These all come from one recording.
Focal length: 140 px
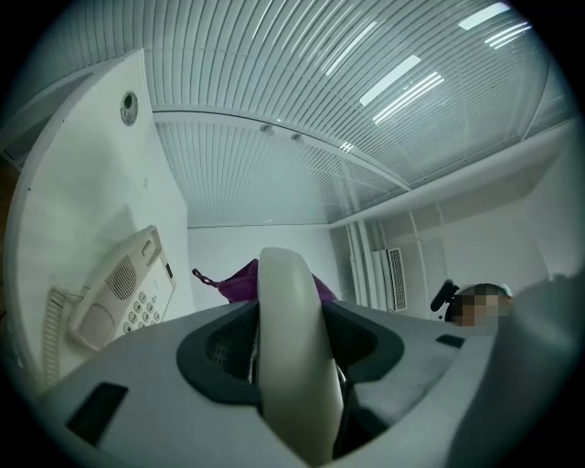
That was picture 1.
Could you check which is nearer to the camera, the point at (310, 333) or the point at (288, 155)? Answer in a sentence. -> The point at (310, 333) is closer to the camera.
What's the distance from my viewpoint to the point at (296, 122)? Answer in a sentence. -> It's roughly 37.5 centimetres from the lens.
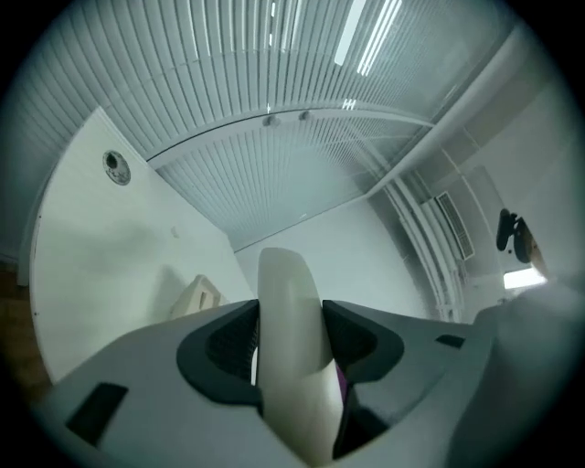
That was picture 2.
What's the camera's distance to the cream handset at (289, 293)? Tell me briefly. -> Maybe 9.0 centimetres.
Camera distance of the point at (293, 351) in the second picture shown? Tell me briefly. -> About 6.5 centimetres.
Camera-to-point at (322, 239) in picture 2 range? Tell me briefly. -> 141.1 centimetres from the camera.
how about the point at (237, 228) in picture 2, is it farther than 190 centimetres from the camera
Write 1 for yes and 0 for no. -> 0
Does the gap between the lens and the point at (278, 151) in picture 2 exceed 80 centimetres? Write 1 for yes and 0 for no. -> 0
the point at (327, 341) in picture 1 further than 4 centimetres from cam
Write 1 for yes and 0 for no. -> 1
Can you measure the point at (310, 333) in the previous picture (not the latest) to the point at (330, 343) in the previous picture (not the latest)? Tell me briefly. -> Somewhere around 1.9 centimetres.
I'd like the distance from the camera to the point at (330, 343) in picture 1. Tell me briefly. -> About 7.9 centimetres from the camera.
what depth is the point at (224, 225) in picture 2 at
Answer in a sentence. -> The point at (224, 225) in picture 2 sits about 73.8 centimetres away.
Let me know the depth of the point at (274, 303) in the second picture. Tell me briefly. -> Looks like 8.5 centimetres.
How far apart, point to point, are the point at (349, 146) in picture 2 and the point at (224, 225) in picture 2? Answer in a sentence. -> I'd say 77.4 centimetres.
